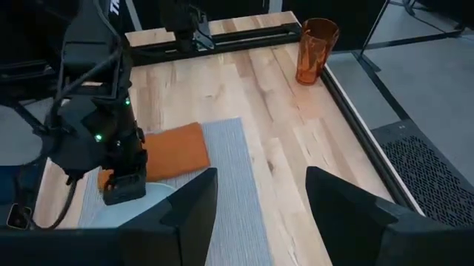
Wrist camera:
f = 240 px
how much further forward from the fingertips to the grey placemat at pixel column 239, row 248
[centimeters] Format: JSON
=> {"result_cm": 24.2}
